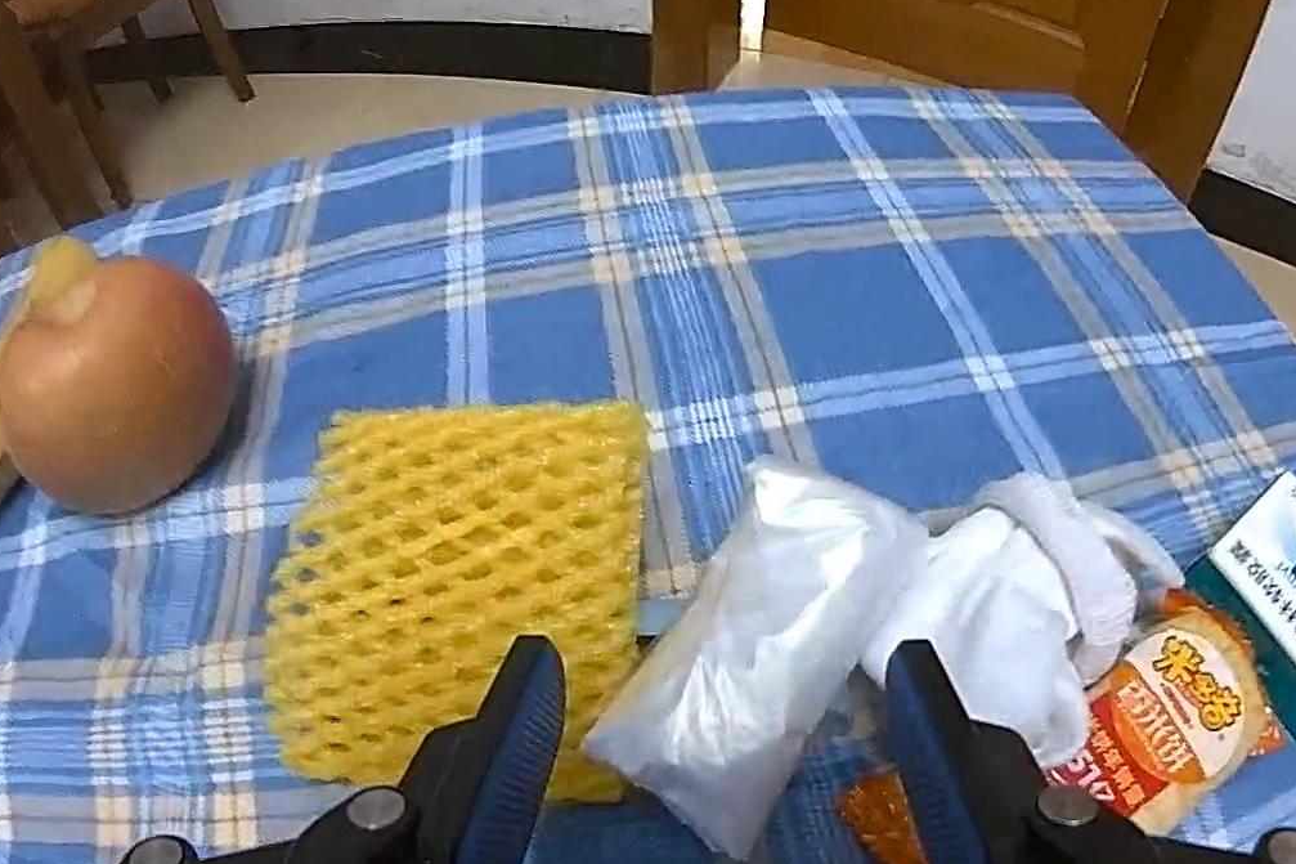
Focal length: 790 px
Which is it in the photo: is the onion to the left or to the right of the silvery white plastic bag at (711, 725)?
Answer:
left
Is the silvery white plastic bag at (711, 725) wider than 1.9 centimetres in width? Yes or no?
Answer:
yes
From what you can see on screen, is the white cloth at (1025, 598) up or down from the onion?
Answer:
down
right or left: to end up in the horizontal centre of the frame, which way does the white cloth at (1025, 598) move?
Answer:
left
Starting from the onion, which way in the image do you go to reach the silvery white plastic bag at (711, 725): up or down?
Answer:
down
